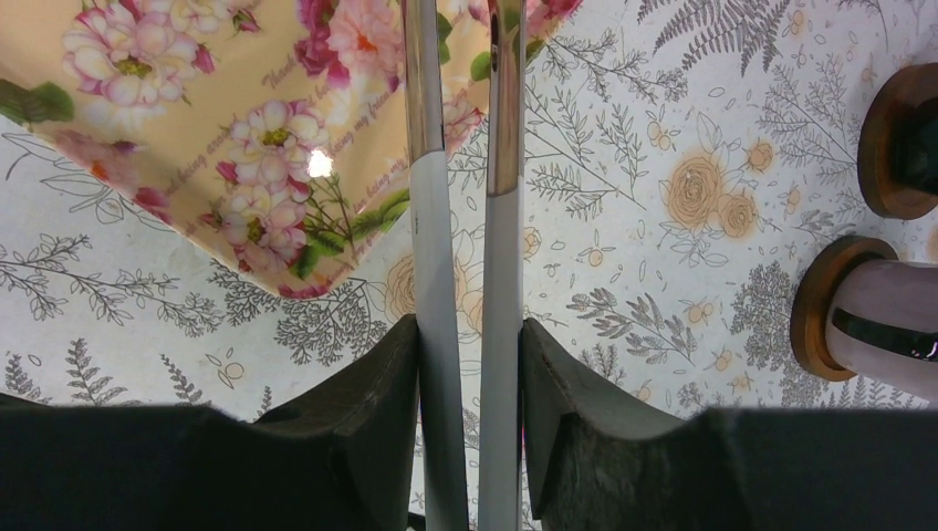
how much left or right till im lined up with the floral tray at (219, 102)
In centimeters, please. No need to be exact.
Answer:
Maybe 10 centimeters left.
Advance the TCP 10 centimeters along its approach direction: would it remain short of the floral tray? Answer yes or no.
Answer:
no
